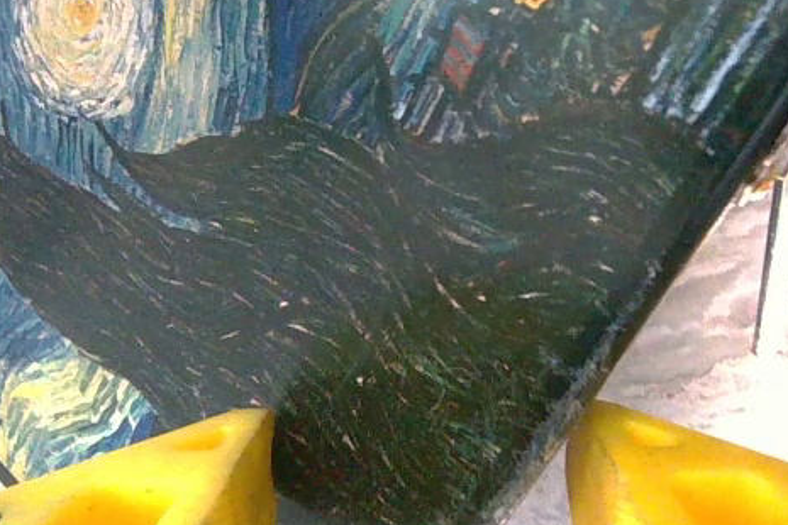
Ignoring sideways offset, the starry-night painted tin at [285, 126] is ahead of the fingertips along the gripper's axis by 1.1 cm.
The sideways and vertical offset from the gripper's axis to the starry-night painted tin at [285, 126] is 1.7 cm left and 4.3 cm up.
